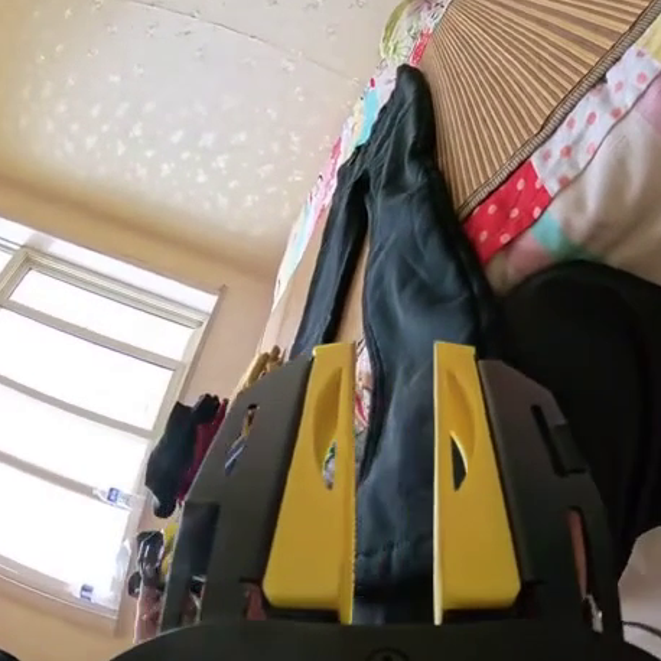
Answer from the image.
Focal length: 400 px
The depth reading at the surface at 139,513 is 5.2 ft.
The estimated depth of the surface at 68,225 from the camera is 7.3 ft.
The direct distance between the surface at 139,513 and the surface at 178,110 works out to 6.2 ft.
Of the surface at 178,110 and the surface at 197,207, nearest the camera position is the surface at 178,110.
